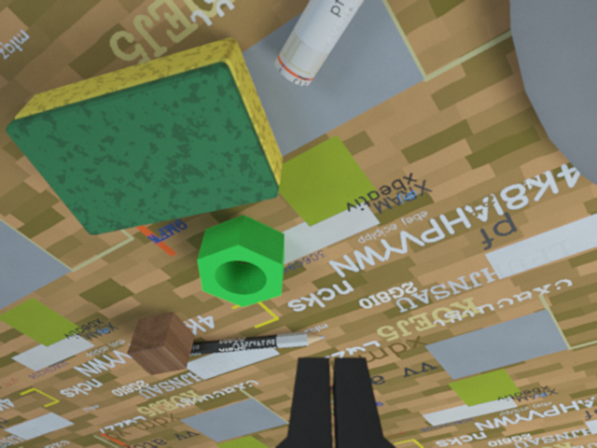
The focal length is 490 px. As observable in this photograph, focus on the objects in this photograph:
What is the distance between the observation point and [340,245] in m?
0.241

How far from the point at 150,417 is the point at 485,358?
252 millimetres

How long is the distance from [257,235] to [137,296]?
0.095 meters

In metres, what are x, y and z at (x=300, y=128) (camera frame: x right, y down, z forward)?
(0.001, -0.038, 0.197)

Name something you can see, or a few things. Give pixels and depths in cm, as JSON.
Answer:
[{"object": "block", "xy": [161, 343], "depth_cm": 26.8}, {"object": "nut", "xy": [237, 274], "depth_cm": 24.6}, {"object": "sponge", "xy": [154, 140], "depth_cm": 17.3}, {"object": "pencil", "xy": [254, 343], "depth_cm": 29.2}, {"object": "battery", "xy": [314, 38], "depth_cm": 15.7}]

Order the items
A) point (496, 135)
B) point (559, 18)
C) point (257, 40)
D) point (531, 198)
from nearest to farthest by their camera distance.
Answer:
point (559, 18), point (257, 40), point (496, 135), point (531, 198)

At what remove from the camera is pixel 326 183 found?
8.46 inches

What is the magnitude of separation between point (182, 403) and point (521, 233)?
26.5 centimetres

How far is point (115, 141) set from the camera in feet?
0.571

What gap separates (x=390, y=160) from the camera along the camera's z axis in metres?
0.205

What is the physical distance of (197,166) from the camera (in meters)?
0.180

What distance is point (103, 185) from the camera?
0.617 feet

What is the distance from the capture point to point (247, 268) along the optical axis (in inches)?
9.87

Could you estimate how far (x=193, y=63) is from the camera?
6.39 inches

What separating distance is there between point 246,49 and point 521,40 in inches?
3.61

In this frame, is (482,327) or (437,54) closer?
(437,54)

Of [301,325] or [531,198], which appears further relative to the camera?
[301,325]

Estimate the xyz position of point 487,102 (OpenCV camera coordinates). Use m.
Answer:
(0.071, -0.046, 0.185)
